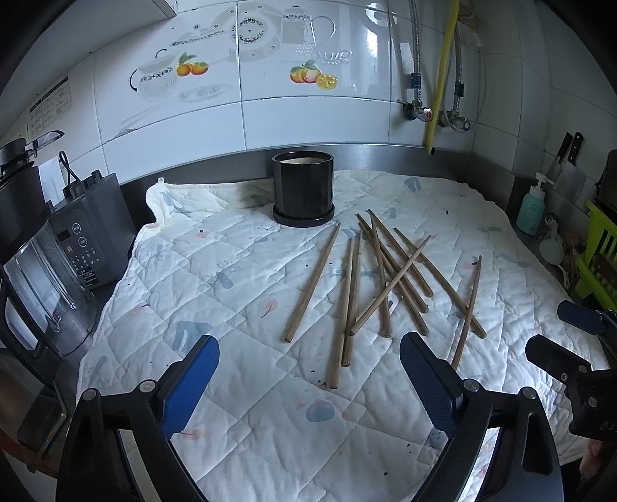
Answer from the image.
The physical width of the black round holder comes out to 0.10 meters.
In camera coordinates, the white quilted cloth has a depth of 0.32 meters.
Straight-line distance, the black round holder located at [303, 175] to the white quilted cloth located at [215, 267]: 0.19 meters.
